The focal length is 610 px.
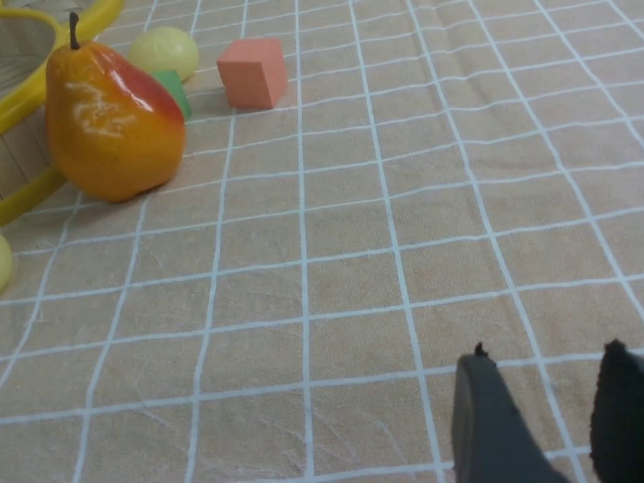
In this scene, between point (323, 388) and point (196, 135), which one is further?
point (196, 135)

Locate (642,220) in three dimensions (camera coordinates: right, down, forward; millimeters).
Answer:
(151, -10, 294)

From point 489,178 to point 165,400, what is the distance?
204mm

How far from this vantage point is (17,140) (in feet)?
1.223

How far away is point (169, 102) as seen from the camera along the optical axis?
37.0cm

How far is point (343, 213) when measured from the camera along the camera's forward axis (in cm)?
33.8

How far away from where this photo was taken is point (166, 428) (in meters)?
0.255

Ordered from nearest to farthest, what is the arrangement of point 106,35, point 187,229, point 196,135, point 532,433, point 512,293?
1. point 532,433
2. point 512,293
3. point 187,229
4. point 196,135
5. point 106,35

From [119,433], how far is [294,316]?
0.092 metres

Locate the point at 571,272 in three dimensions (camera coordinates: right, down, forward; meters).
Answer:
(0.113, 0.014, 0.279)

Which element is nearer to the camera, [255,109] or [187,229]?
[187,229]

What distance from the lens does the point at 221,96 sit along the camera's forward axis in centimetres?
46.2

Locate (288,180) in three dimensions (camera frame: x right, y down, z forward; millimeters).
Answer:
(-20, -37, 369)

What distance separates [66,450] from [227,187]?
0.586ft

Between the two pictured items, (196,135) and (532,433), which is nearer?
(532,433)

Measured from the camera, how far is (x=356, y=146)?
383 millimetres

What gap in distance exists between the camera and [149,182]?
0.374 meters

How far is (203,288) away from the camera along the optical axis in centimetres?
31.4

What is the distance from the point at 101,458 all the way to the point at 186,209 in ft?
0.525

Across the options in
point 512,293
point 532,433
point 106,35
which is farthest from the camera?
point 106,35

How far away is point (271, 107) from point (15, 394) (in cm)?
25.3

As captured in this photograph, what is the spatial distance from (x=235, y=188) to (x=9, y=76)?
0.790ft

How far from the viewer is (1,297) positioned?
13.09 inches
